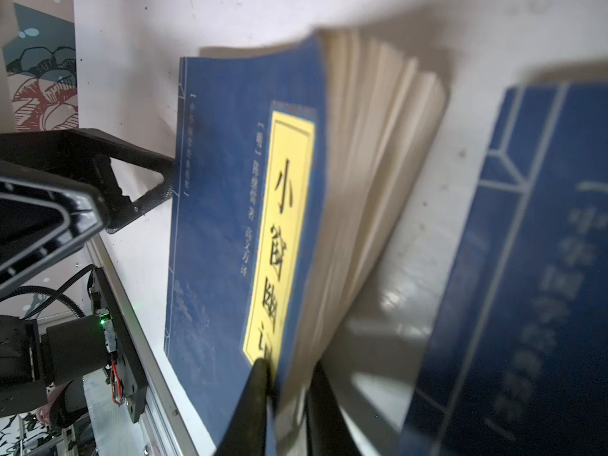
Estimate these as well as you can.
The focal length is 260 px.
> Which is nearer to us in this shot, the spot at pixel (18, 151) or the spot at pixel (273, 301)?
Of the spot at pixel (18, 151) and the spot at pixel (273, 301), the lower depth value goes to the spot at pixel (273, 301).
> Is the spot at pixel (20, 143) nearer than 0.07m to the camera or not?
nope
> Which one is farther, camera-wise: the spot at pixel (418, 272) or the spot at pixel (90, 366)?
Between the spot at pixel (418, 272) and the spot at pixel (90, 366), the more distant from the lens is the spot at pixel (90, 366).
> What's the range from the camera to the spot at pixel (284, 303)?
The spot at pixel (284, 303) sits 0.088m from the camera.
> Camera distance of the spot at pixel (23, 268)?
The spot at pixel (23, 268) appears at a camera distance of 0.098m.
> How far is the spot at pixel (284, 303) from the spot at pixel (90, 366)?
The spot at pixel (90, 366) lies at a distance from the spot at pixel (284, 303) of about 0.329m.
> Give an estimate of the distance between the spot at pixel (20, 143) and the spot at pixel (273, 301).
Going straight from the spot at pixel (20, 143) to the spot at pixel (273, 301) covers 0.157m.
